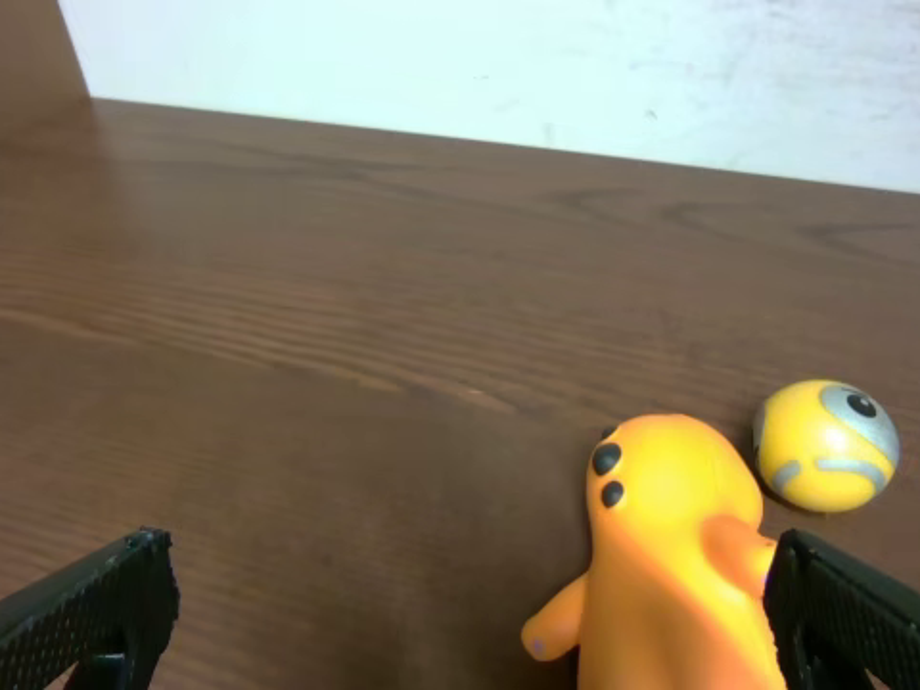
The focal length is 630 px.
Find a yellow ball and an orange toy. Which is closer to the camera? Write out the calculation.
Yellow ball: at (827, 437), depth ≈ 25.3 cm
Orange toy: at (660, 612), depth ≈ 18.8 cm
Compare the depths: 18.8 < 25.3
Closer to the camera: orange toy
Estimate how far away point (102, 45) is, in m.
0.635
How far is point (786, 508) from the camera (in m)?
0.286
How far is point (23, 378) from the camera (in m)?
0.336
